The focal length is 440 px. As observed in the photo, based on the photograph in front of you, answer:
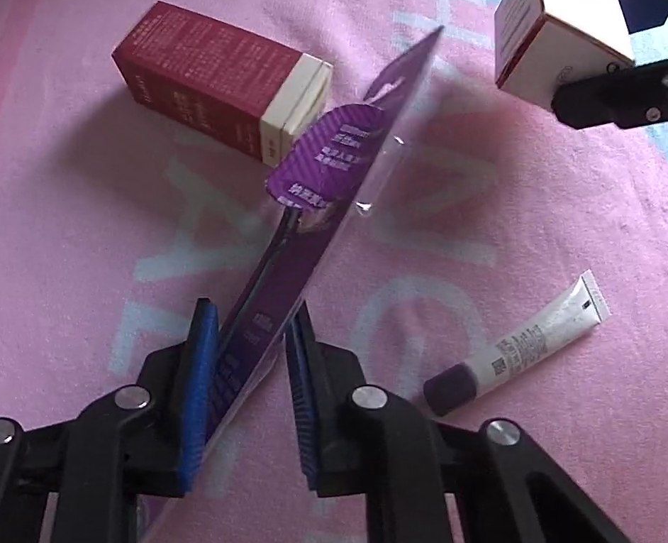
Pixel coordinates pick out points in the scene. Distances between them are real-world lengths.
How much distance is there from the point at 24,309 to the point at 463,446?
139 mm

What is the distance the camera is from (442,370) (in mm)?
137

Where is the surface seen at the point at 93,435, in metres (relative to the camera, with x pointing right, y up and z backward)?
(-0.039, -0.029, -0.062)

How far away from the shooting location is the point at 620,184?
161 mm

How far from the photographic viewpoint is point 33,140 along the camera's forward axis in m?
0.13

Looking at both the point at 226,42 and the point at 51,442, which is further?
the point at 226,42

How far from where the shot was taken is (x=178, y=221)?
0.14 metres

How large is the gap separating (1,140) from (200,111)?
90 mm

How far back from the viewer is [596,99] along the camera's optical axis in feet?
0.39

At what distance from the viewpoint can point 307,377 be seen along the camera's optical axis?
0.09 m

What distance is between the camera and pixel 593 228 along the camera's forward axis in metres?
0.15

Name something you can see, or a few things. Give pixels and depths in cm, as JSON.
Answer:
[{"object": "toothbrush package", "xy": [324, 190], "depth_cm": 11.5}, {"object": "mat", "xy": [1, 233], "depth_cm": 12.6}, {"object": "small tube", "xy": [520, 346], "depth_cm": 13.1}, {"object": "tall carton", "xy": [220, 79], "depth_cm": 11.5}]

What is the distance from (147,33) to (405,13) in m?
0.11

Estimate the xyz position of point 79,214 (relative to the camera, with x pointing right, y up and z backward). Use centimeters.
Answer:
(-8.7, 1.8, -13.1)

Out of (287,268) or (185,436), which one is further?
(287,268)

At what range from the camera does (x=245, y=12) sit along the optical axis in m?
0.15
